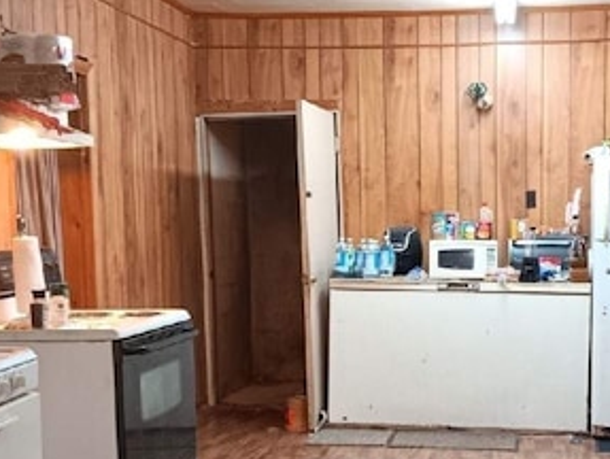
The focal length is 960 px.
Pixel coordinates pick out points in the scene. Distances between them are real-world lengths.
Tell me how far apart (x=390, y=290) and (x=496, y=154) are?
1.30 metres

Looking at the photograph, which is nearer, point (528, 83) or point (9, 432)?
point (9, 432)

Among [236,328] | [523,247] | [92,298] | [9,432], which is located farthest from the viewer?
[236,328]

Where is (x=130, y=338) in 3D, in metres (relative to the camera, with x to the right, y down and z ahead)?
(-0.63, 0.41, 3.61)

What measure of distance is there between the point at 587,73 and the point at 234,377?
3344 millimetres

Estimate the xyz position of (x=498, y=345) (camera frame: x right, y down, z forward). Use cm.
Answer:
(117, 70, 570)

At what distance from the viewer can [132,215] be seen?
5.56 metres

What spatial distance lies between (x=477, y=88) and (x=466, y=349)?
1806 millimetres

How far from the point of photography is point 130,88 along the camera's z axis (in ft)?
18.6

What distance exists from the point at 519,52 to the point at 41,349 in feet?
13.2

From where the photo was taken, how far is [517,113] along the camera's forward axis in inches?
252

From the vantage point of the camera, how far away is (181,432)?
405 centimetres

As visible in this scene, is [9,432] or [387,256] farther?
[387,256]

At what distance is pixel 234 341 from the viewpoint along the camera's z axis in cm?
724

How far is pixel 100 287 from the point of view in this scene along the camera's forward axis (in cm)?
503

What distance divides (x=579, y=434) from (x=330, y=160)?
7.87 ft

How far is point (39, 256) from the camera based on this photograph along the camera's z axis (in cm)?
400

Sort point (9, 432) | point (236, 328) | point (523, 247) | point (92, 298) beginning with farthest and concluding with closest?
1. point (236, 328)
2. point (523, 247)
3. point (92, 298)
4. point (9, 432)

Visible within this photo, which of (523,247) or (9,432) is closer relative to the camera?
(9,432)

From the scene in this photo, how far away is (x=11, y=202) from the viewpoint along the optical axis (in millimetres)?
4294

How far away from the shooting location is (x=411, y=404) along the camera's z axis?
19.1 feet

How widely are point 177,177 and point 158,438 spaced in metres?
2.80

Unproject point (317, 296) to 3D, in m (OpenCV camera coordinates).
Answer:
(0.08, 0.42, 5.94)
